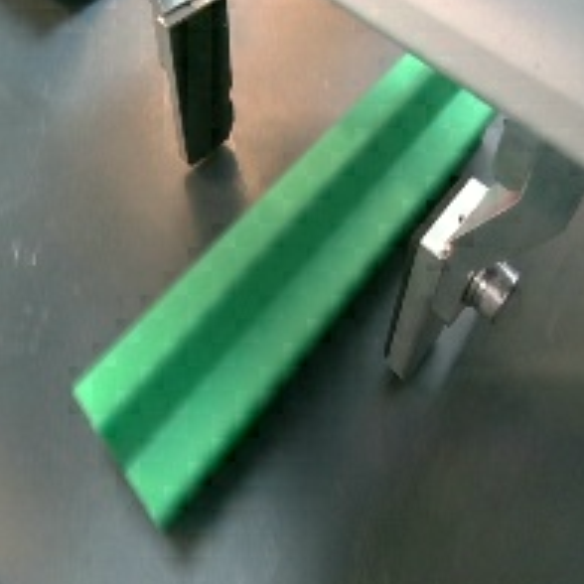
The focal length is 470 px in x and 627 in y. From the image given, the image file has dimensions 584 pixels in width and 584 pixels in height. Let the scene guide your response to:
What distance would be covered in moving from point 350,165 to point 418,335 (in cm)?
4.2

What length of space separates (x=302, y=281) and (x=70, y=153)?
0.111 meters

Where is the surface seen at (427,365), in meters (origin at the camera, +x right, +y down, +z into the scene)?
(0.039, 0.016, 0.134)

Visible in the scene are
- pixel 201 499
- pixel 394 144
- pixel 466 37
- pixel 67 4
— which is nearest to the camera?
pixel 466 37

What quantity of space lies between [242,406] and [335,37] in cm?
14.6

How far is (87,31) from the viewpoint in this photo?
0.212 metres

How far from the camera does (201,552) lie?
0.369 ft

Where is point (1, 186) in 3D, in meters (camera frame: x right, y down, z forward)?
(-0.109, -0.030, 0.170)

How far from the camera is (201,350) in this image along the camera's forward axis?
0.111m

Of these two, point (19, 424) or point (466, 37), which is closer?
point (466, 37)

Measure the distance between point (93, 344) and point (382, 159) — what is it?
9.6 cm

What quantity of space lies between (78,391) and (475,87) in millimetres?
95

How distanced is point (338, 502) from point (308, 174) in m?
0.067

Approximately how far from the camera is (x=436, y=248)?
10.5 centimetres

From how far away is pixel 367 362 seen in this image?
5.32 inches

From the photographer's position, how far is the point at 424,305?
114mm

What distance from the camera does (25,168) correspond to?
174mm

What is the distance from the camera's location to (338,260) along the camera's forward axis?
125 millimetres

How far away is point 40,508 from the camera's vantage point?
0.386 feet

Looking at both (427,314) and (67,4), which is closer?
(427,314)

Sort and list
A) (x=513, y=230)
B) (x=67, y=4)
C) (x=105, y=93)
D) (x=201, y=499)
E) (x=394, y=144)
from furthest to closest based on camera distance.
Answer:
(x=67, y=4), (x=105, y=93), (x=394, y=144), (x=201, y=499), (x=513, y=230)

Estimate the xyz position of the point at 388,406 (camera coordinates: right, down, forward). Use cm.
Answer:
(2.7, 2.4, 12.9)

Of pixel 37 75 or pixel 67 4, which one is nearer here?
pixel 37 75
